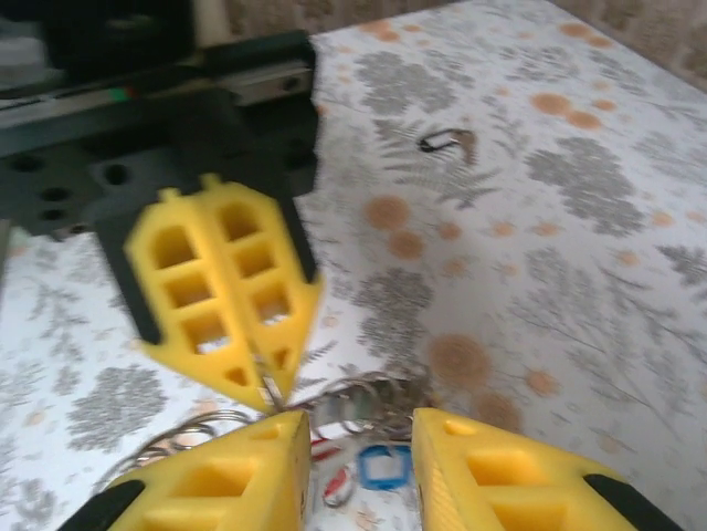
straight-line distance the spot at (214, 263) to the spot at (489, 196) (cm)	32
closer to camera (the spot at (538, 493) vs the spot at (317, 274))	spot at (538, 493)
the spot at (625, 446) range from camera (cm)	25
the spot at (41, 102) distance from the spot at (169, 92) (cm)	3
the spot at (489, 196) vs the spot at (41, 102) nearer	spot at (41, 102)
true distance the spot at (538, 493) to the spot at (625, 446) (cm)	24
